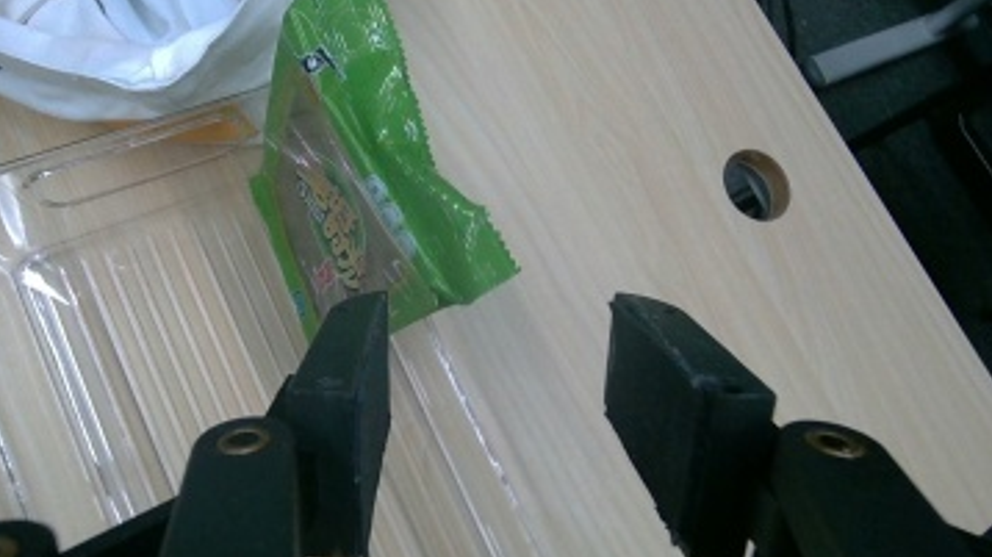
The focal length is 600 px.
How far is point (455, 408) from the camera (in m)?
0.311
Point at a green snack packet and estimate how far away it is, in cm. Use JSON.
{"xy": [378, 228], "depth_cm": 19.5}
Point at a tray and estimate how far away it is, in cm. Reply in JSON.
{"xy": [103, 281], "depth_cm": 28.9}
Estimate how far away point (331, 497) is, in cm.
7.3
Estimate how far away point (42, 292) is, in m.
0.282
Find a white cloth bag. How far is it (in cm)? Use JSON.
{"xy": [103, 45], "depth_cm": 27.2}
